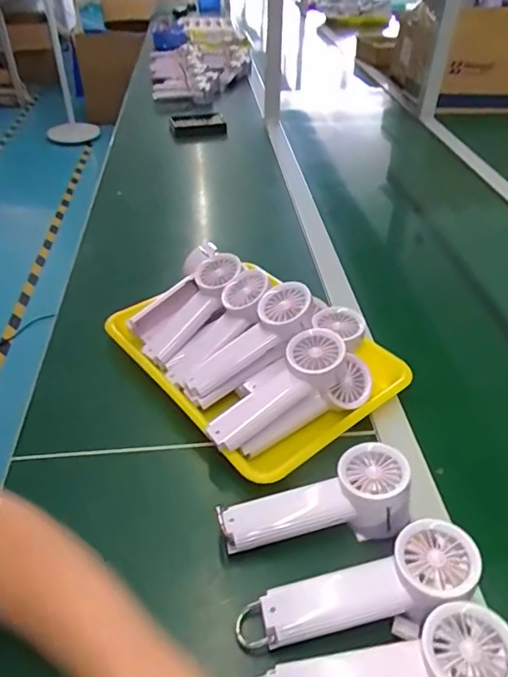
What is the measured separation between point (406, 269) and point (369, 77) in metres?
0.883

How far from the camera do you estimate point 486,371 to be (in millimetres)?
657

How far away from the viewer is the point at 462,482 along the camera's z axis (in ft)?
2.241

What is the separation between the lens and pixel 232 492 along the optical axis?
529mm

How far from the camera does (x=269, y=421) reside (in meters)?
0.534

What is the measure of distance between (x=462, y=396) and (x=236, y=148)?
957mm

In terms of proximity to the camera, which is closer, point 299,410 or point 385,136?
point 299,410

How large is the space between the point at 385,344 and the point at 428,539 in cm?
30.9

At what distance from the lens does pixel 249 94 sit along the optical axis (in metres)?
1.820

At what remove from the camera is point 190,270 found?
0.694 meters

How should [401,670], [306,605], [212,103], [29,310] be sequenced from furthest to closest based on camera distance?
1. [29,310]
2. [212,103]
3. [306,605]
4. [401,670]

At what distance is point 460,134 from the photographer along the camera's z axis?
1.608 m

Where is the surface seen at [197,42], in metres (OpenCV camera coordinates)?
(-0.225, -1.166, 1.996)

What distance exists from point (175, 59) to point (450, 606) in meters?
1.916

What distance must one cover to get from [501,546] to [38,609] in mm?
588

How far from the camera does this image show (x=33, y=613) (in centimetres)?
32.2

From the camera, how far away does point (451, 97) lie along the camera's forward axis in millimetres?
1497

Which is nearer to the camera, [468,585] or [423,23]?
[468,585]

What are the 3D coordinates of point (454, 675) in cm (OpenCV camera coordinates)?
(13.5, 22.7, 34.1)

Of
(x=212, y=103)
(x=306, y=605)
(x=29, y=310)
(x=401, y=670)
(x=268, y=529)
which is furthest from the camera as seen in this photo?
(x=29, y=310)

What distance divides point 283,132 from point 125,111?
43.9cm

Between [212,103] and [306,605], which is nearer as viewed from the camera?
[306,605]

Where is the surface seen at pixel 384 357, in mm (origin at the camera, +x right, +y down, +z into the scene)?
(160, 24, 623)
